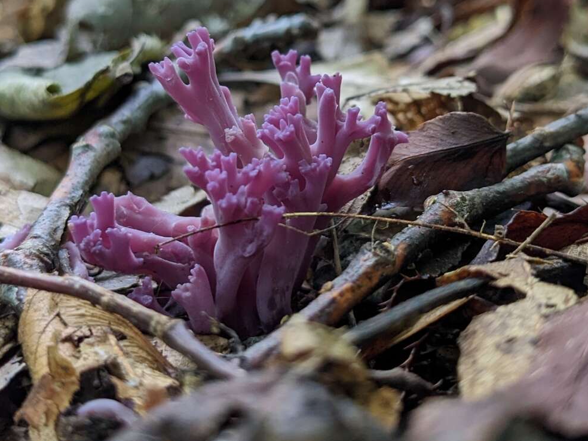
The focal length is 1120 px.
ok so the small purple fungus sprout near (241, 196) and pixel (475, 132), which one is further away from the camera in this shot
pixel (475, 132)
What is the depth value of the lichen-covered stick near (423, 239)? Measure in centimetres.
around 23.2 centimetres
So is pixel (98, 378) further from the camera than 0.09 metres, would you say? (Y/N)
Y
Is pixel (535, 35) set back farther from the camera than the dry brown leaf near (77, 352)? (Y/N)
Y
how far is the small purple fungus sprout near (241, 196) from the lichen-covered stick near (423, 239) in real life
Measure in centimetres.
around 3.9 centimetres
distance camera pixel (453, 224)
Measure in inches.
around 9.4 inches
